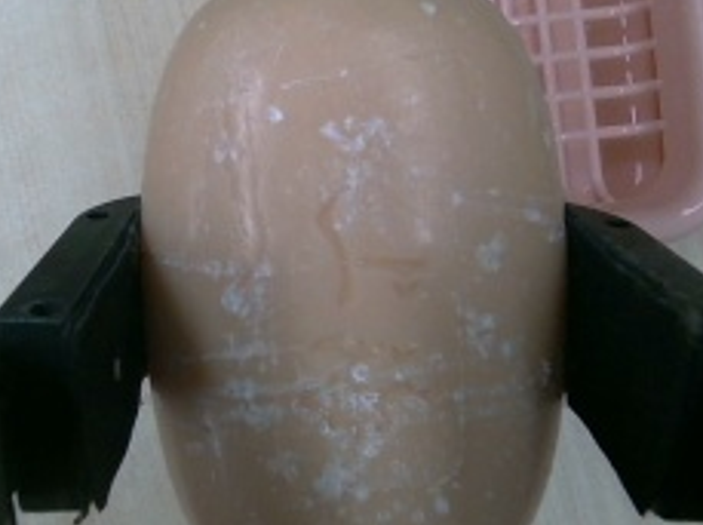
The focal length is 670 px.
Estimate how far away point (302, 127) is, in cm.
7.3
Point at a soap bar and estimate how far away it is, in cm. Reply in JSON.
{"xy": [357, 259], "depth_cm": 7.2}
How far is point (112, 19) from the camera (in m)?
0.179
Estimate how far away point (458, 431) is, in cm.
7.4
